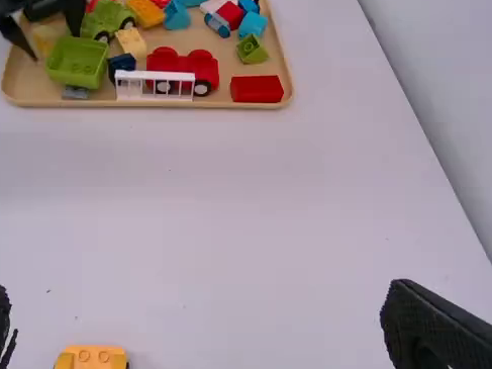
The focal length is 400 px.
The forward offset of the red rectangular block near (248,88) from the gripper's fingertips along the gripper's axis is 17.0 inches.
Measured against the claw, the red rectangular block near (248,88) lies right.
